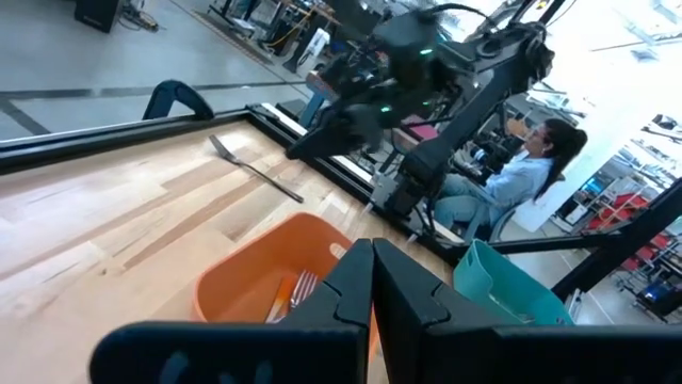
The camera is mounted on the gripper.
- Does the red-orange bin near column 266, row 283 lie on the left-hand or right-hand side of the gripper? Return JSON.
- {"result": "left"}
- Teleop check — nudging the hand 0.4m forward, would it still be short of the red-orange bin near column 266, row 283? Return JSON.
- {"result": false}
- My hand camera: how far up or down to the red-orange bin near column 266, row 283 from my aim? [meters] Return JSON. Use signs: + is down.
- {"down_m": 0.16}
